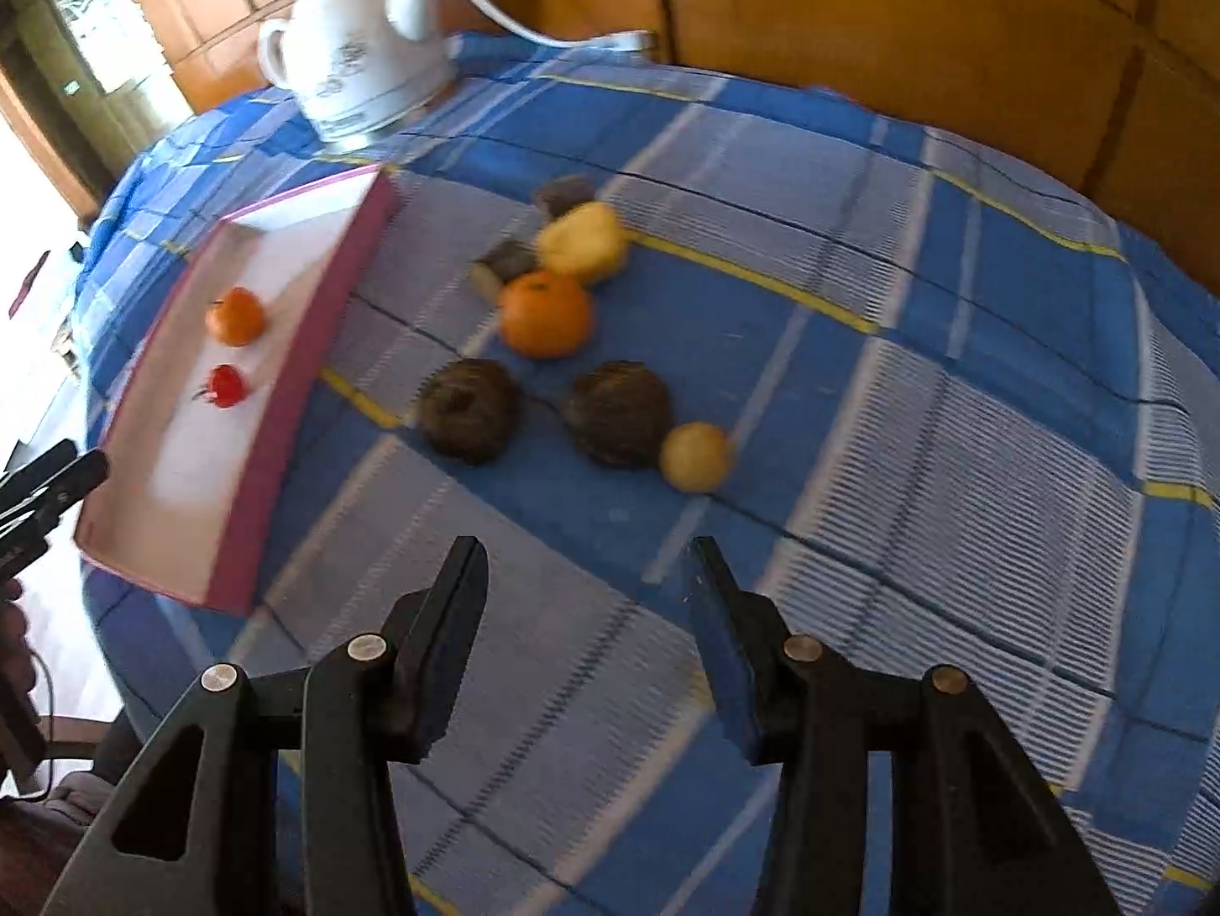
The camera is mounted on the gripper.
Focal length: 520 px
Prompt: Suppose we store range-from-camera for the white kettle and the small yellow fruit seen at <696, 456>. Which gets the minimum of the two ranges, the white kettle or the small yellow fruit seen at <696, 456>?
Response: the small yellow fruit

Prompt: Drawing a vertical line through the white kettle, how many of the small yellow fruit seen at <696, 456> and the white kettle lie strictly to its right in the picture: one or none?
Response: one

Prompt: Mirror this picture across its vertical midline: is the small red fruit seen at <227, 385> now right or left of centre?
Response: right

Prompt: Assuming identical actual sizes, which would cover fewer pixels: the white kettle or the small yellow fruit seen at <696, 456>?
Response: the white kettle

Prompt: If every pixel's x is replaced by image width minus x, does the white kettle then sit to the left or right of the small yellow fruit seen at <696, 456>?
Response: right

